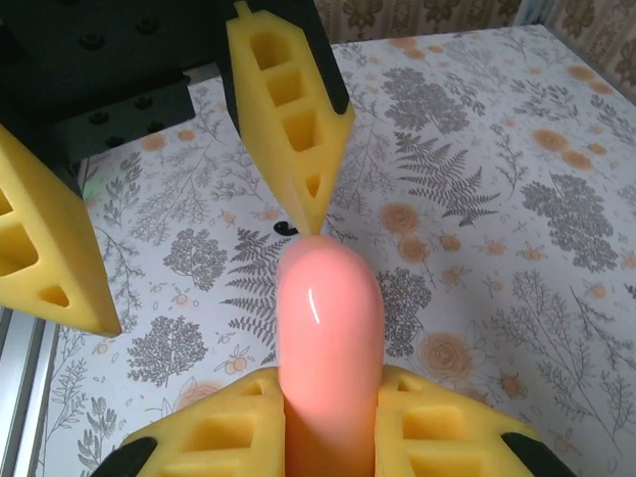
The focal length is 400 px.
camera to the salmon-pink charging case located at (328, 330) longer than camera to point (561, 270)? True or false?
False
Depth to point (424, 356), please.
~32.3 centimeters
Compare the depth of point (406, 138) and point (262, 298). Which is farther?
Point (406, 138)
what's the real distance point (406, 138) to the salmon-pink charging case located at (328, 330)
~44.9 centimeters
If I'm looking through this camera, how far away is point (208, 165)?
~45.5 centimeters
Determine the distance from point (208, 165) to point (561, 270).
~38.3 centimeters
Report the depth value at point (234, 253).
~38.3 centimeters
Tell me the distance from the camera to point (203, 202).
~42.2 centimeters
